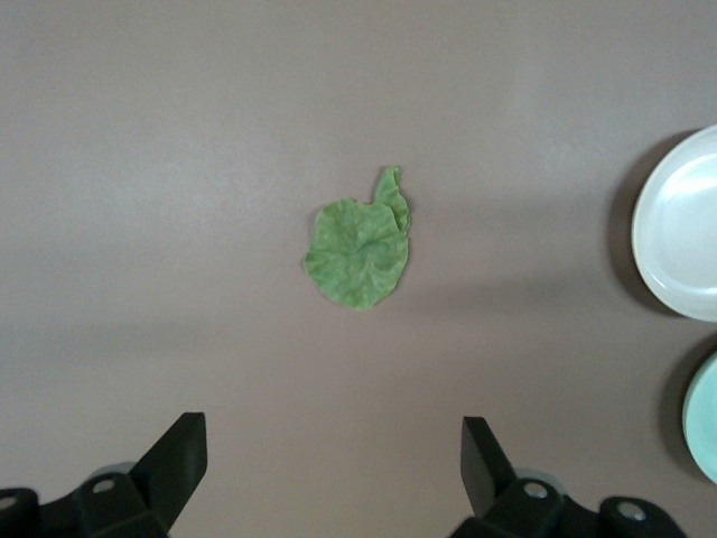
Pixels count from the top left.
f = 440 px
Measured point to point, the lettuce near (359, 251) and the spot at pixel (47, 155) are 332 mm apart.
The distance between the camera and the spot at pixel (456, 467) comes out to 495 mm.
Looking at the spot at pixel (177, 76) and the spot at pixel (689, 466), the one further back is the spot at pixel (689, 466).
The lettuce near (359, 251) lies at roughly 449 mm from the camera.
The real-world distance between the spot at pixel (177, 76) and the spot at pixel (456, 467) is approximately 512 mm.
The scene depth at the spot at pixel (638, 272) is 456 mm.
